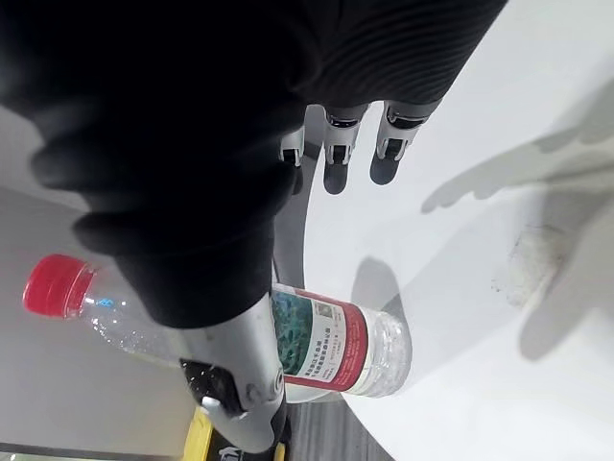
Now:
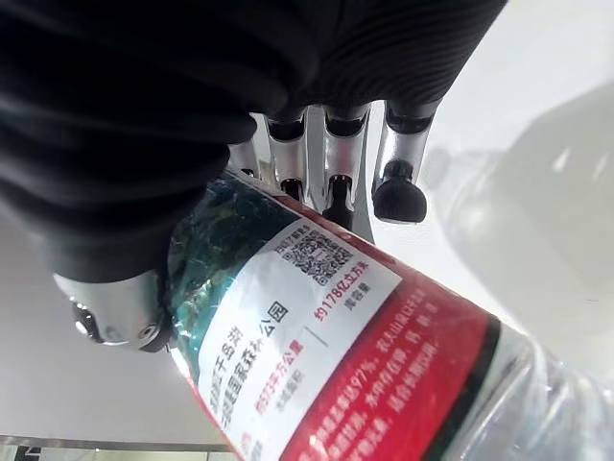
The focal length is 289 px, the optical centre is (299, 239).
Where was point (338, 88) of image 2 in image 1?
on the gripper
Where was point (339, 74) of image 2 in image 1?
on the gripper
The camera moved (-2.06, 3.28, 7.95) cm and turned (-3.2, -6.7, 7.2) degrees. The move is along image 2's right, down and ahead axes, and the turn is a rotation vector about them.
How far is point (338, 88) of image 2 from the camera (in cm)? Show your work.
In image 1: it moves with the camera, so can't triangulate
Depth: about 6.9 cm
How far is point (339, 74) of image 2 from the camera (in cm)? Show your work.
In image 1: it moves with the camera, so can't triangulate
Depth: about 6.5 cm
